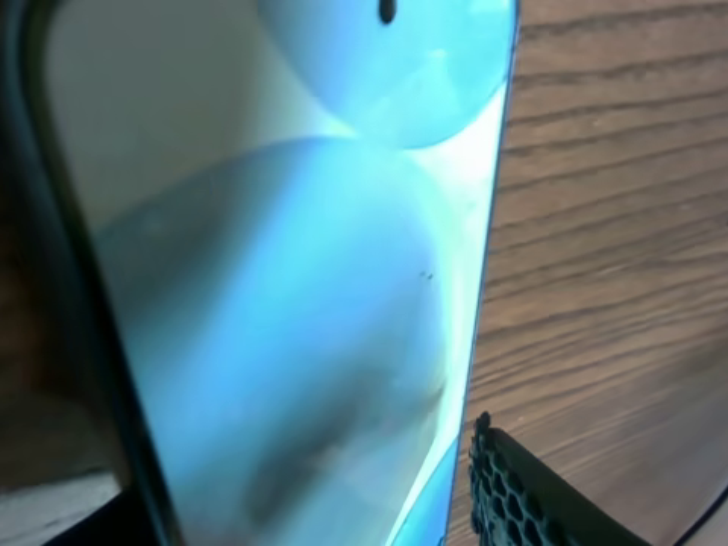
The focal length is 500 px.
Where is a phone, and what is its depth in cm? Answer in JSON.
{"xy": [252, 138], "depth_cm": 5.9}
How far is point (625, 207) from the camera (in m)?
0.129
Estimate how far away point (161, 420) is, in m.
0.068
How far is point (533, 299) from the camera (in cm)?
12.7
